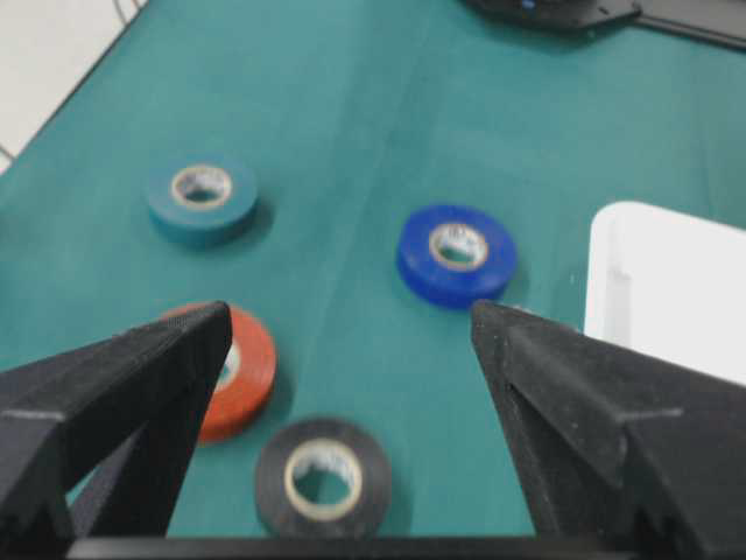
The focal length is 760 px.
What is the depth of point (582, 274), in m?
0.485
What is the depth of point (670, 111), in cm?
61.5
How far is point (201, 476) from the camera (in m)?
0.365
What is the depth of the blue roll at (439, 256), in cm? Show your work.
Real size ≈ 7.3 cm
Edge pixels: (398, 256), (515, 256)
Size in the image = 515 − 398 = 117 px
Depth = focal length × real size ÷ size in the image = 760 × 7.3 ÷ 117 = 47.4 cm
